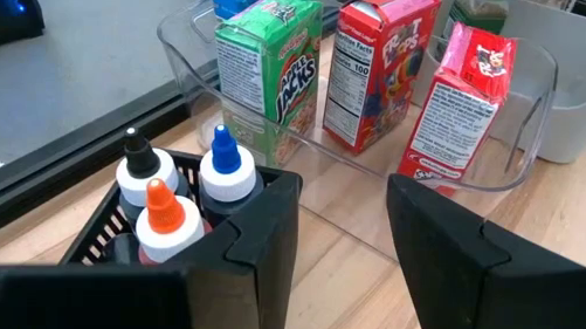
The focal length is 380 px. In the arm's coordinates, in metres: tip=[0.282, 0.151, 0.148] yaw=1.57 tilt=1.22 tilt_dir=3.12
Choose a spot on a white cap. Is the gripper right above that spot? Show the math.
White cap: pixel (228, 187)
Where the gripper would land: below the picture
Gap right in the picture ≈ -0.046 m
Gap up in the picture ≈ 0.052 m
Picture right, in the arm's axes = (cos(yaw), sin(yaw)) = (cos(1.57), sin(1.57)) = (0.001, 1.000)
Picture up, in the arm's axes = (-sin(yaw), cos(yaw)) = (-1.000, 0.001)
Move = gap right * picture right + gap up * picture up = -0.046 * (0.001, 1.000) + 0.052 * (-1.000, 0.001) = (-0.052, -0.046) m
Target = tip + move = (0.282, 0.151) + (-0.052, -0.046) = (0.230, 0.105) m
Length of the move = sqrt((-0.052)^2 + (-0.046)^2) = 0.069 m
Lined up (within 0.02 m)? 0.069 >= 0.02, so no
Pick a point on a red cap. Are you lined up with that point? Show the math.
Red cap: pixel (163, 205)
Where the gripper would land: below the picture
Gap right in the picture ≈ -0.068 m
Gap up in the picture ≈ 0.027 m
Picture right, in the arm's axes = (cos(yaw), sin(yaw)) = (cos(1.57), sin(1.57)) = (0.001, 1.000)
Picture up, in the arm's axes = (-sin(yaw), cos(yaw)) = (-1.000, 0.001)
Move = gap right * picture right + gap up * picture up = -0.068 * (0.001, 1.000) + 0.027 * (-1.000, 0.001) = (-0.027, -0.068) m
Target = tip + move = (0.282, 0.151) + (-0.027, -0.068) = (0.255, 0.083) m
Length of the move = sqrt((-0.027)^2 + (-0.068)^2) = 0.073 m
Lined up (within 0.02 m)? 0.073 >= 0.02, so no
